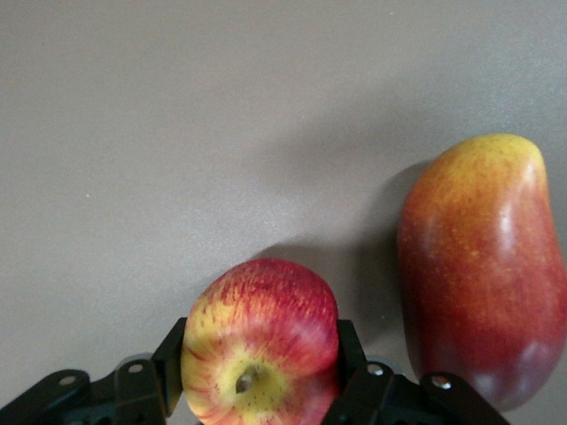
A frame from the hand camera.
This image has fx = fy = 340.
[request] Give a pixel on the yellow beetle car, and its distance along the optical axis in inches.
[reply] No yellow beetle car visible.
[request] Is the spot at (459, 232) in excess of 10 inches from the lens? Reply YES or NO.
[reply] NO.
